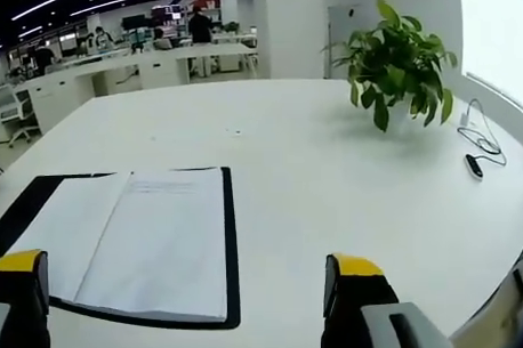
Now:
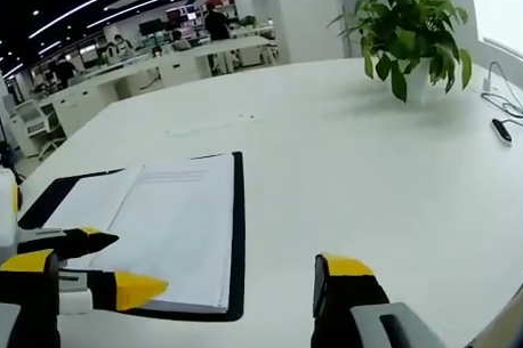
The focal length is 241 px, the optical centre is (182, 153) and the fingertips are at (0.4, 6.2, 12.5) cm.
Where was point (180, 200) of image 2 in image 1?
[172, 212]
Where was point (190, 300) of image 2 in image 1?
[187, 310]
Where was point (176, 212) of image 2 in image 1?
[169, 224]
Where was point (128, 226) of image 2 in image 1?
[120, 235]
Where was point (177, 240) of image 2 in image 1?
[172, 252]
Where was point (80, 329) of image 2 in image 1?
[74, 335]
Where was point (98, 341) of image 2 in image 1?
out of view
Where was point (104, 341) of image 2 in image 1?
[98, 347]
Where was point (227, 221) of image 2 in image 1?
[220, 236]
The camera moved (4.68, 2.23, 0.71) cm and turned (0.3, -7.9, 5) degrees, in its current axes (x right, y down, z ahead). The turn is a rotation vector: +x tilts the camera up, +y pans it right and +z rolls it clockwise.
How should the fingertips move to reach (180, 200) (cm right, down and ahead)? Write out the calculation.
Match in image 1: (172, 212)
Lens distortion: small
Without the rotation = (172, 212) rotated by (-0.3, 7.9, -5) degrees = (211, 213)
Shift in x = 211 - 180 = 31 px
Pixels from centre = 211 - 182 = 29 px
Depth = (focal length * move right - pixels from centre * move ahead) / shift = (241 * 4.68 - 29 * 0.71) / 31 = (1127.88 - 20.59) / 31 = 1107.29 / 31 = 35.7 cm
Right of the camera = (x - centre x) * depth / focal length = (180 - 182) * 35.7 / 241 = -0.3 cm
Down from the camera = (y - centre y) * depth / focal length = (200 - 153) * 35.7 / 241 = 7.0 cm
From the fingertips = (right, down, depth) - fingertips = (-0.3, 7.0, 35.7) - (0.4, 6.2, 12.5) = (-0.7, 0.8, 23.2) cm
Between the fingers? no
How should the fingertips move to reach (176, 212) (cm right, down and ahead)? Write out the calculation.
Match in image 1: (169, 224)
Lens distortion: small
Without the rotation = (169, 224) rotated by (-0.3, 7.9, -5) degrees = (209, 225)
Shift in x = 209 - 176 = 33 px
Pixels from centre = 209 - 182 = 27 px
Depth = (focal length * move right - pixels from centre * move ahead) / shift = (241 * 4.68 - 27 * 0.71) / 33 = (1127.88 - 19.17) / 33 = 1108.71 / 33 = 33.6 cm
Right of the camera: about -0.8 cm
Down from the camera: about 8.4 cm
From the fingertips = (right, down, depth) - fingertips = (-0.8, 8.4, 33.6) - (0.4, 6.2, 12.5) = (-1.2, 2.2, 21.1) cm
Between the fingers? no
